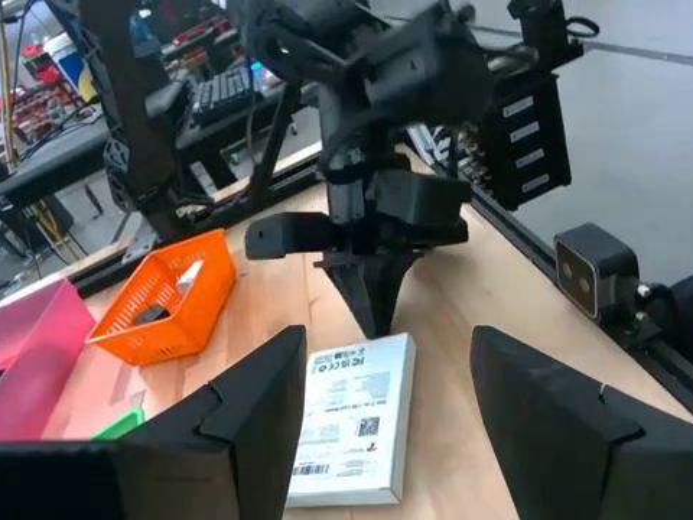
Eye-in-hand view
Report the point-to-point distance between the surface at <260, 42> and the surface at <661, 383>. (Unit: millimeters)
328 mm.
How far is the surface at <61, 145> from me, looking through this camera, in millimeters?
1036 mm.
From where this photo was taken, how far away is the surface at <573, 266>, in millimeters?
294 mm.
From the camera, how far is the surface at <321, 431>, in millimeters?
296 mm.
